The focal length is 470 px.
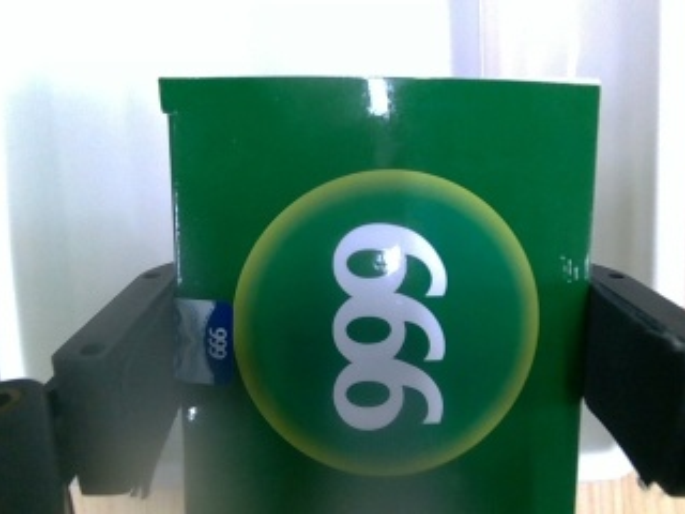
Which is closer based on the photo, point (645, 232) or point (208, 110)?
point (208, 110)

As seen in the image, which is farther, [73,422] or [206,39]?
[206,39]

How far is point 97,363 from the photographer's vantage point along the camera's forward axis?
6.3 cm

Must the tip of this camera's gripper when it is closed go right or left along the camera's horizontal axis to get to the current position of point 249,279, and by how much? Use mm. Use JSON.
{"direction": "left", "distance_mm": 23}

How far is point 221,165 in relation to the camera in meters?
0.078

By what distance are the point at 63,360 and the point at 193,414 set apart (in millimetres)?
28

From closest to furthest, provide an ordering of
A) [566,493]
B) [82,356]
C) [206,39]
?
1. [82,356]
2. [566,493]
3. [206,39]

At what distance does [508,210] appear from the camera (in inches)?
3.12

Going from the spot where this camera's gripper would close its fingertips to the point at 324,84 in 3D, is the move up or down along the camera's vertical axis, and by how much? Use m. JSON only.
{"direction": "up", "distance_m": 0.035}

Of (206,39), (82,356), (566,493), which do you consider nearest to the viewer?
(82,356)

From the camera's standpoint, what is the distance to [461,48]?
231 mm

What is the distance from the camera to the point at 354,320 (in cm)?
8.0

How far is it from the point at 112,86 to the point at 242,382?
0.220 metres

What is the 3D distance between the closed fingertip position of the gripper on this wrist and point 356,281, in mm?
34

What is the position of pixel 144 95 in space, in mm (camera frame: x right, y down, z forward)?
(-104, -85, 242)

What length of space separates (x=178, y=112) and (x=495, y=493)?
0.089m

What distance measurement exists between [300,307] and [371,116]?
0.034 metres

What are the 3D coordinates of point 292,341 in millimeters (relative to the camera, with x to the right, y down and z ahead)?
(-9, 15, 81)

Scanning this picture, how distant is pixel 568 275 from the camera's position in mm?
82

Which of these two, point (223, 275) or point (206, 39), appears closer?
point (223, 275)

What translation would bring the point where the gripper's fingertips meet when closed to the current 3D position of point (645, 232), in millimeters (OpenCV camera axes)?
(147, -19, 126)

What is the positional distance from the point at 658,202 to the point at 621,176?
23 mm

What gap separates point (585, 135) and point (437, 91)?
1.04 inches

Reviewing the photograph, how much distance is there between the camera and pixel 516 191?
0.259 feet

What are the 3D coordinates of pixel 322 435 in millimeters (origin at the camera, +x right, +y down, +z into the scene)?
(-4, 32, 84)

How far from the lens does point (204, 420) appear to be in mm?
85

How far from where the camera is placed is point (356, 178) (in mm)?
78
